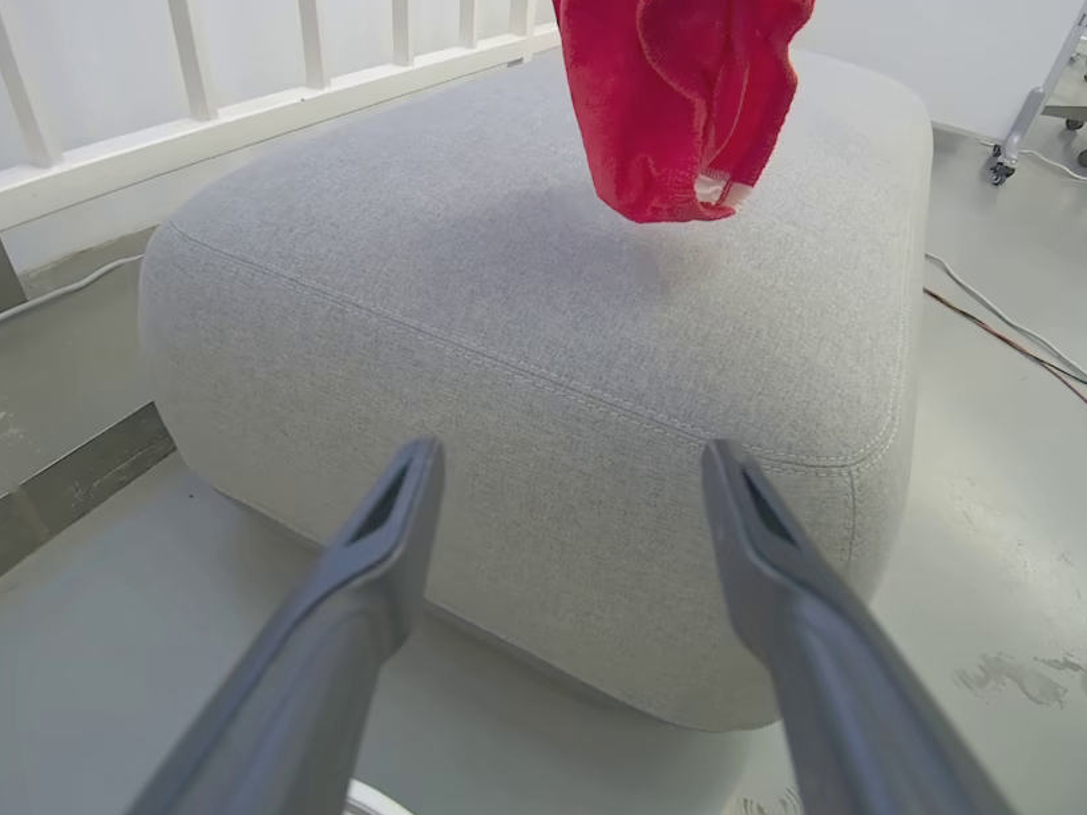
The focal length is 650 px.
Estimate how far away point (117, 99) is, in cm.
82.7
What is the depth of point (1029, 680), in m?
0.594
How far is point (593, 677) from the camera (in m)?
0.429
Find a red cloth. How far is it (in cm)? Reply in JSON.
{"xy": [683, 83], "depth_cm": 30.6}
